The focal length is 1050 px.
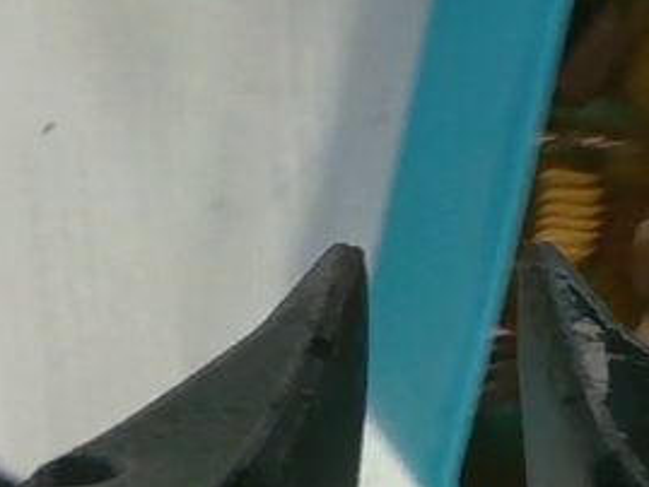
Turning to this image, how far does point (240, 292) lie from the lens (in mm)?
257

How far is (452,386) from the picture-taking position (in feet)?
0.707

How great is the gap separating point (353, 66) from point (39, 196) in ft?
0.250

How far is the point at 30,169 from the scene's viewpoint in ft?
0.770

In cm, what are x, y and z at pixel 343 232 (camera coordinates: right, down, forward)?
(0.5, -0.3, 25.9)

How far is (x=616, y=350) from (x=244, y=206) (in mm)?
159

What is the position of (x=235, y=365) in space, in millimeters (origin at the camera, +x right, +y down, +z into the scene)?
(-8, 11, 102)

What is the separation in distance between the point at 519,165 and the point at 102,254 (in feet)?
0.325

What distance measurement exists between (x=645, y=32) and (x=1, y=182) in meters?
0.147

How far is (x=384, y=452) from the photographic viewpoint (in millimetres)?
281

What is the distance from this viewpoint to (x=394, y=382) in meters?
0.243

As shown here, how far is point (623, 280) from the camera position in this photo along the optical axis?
0.249 metres

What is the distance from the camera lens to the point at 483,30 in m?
0.218

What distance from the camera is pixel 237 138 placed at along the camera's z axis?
0.245 meters

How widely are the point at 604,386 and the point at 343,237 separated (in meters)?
0.170

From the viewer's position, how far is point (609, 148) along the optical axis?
23.7cm

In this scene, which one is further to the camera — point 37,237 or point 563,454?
point 37,237

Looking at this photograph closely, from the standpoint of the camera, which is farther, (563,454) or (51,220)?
(51,220)

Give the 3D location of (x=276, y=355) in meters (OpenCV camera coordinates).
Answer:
(-0.004, 0.011, 0.103)
